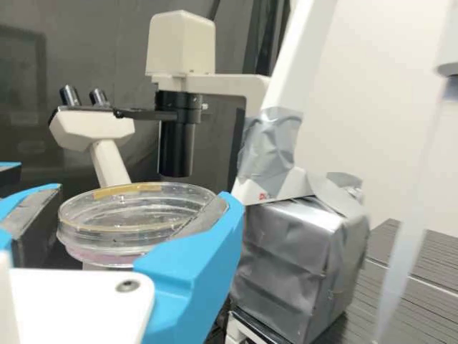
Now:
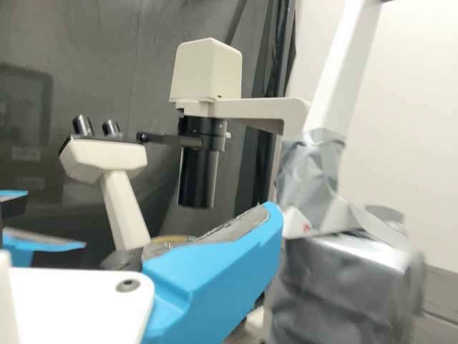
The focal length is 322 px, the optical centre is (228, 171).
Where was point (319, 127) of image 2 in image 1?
[275, 106]
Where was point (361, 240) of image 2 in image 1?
[308, 206]
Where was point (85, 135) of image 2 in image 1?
[72, 105]
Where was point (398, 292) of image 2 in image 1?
[331, 250]
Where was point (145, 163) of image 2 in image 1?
[133, 131]
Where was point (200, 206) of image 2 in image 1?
[178, 176]
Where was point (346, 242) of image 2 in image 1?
[295, 208]
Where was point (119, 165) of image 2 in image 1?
[107, 135]
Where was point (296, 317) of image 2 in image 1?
[252, 270]
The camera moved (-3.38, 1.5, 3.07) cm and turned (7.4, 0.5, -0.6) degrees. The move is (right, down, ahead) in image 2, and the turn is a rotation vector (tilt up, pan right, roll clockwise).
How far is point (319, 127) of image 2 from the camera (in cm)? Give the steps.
In image 1: (275, 106)
Lens distortion: small
With the camera's turn undone = (275, 106) rotated by (-7.4, -0.5, 0.6) degrees = (272, 149)
Parallax in x = 272 − 319 = -47 px
Pixels from centre = 272 − 228 = 44 px
Depth = (focal length × move right − pixels from centre × move ahead) / parallax = (322 × (-3.38) − 44 × 3.07) / (-47) = (-1088.36 − 135.08) / (-47) = -1223.44 / (-47) = 26.0 cm
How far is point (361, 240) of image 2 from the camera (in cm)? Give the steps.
In image 1: (308, 206)
Lens distortion: small
With the camera's turn undone = (308, 206) rotated by (-7.4, -0.5, 0.6) degrees = (306, 250)
Parallax in x = 306 − 361 = -55 px
Pixels from centre = 306 − 228 = 78 px
Depth = (focal length × move right − pixels from centre × move ahead) / parallax = (322 × (-3.38) − 78 × 3.07) / (-55) = (-1088.36 − 239.46) / (-55) = -1327.82 / (-55) = 24.1 cm
